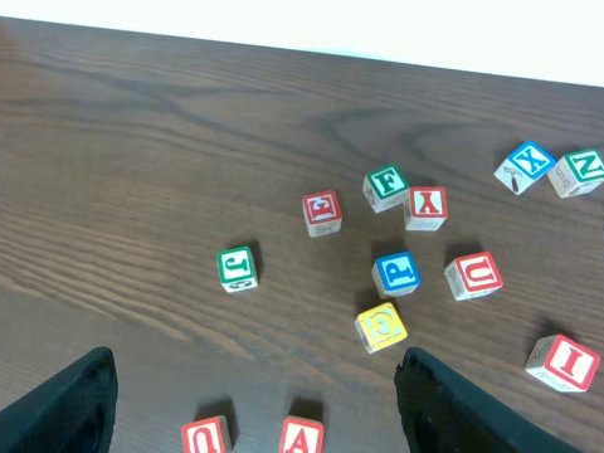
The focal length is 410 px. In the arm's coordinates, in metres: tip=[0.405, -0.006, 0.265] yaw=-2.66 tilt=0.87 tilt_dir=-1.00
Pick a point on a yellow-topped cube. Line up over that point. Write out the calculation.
Yellow-topped cube: pixel (380, 327)
Going straight down, the gripper lands at: (284, 396)
Gap right in the image ≈ 0.078 m
Gap up in the image ≈ 0.050 m
Image right, in the arm's axes = (cos(yaw), sin(yaw)) = (cos(-2.66), sin(-2.66)) = (-0.886, -0.463)
Image up, in the arm's axes = (-sin(yaw), cos(yaw)) = (0.463, -0.886)
Move = gap right * image right + gap up * image up = 0.078 * (-0.886, -0.463) + 0.050 * (0.463, -0.886) = (-0.046, -0.080) m
Target = tip + move = (0.405, -0.006) + (-0.046, -0.080) = (0.359, -0.086) m
Distance to move = sqrt((-0.046)^2 + (-0.080)^2) = 0.092 m
Lined up before moving (within 0.02 m)? 0.092 >= 0.02, so no
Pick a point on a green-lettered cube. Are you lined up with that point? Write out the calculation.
Green-lettered cube: pixel (234, 259)
Going straight down, the gripper lands at: (284, 396)
Gap right in the image ≈ -0.041 m
Gap up in the image ≈ 0.112 m
Image right, in the arm's axes = (cos(yaw), sin(yaw)) = (cos(-2.66), sin(-2.66)) = (-0.886, -0.463)
Image up, in the arm's axes = (-sin(yaw), cos(yaw)) = (0.463, -0.886)
Move = gap right * image right + gap up * image up = -0.041 * (-0.886, -0.463) + 0.112 * (0.463, -0.886) = (0.088, -0.080) m
Target = tip + move = (0.405, -0.006) + (0.088, -0.080) = (0.493, -0.086) m
Distance to move = sqrt(0.088^2 + (-0.080)^2) = 0.119 m
Lined up (within 0.02 m)? 0.119 >= 0.02, so no
